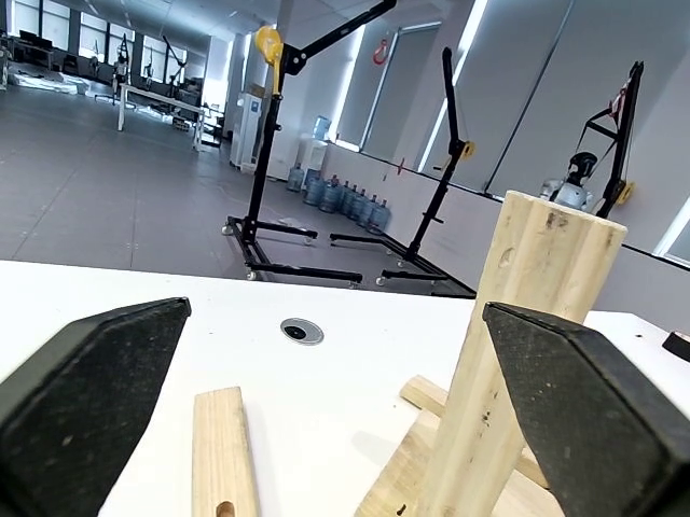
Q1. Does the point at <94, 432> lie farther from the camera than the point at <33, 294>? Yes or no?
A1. no

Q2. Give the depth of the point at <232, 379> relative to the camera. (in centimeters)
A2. The point at <232, 379> sits about 30.6 centimeters away.

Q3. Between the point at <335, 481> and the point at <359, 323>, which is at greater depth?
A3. The point at <359, 323> sits farther back.

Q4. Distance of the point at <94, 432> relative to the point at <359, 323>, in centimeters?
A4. Approximately 43.0 centimeters.

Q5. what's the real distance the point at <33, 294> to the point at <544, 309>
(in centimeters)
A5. Around 43.7 centimeters, point to point.

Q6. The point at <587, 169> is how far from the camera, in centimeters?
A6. 170.0 centimeters or so.

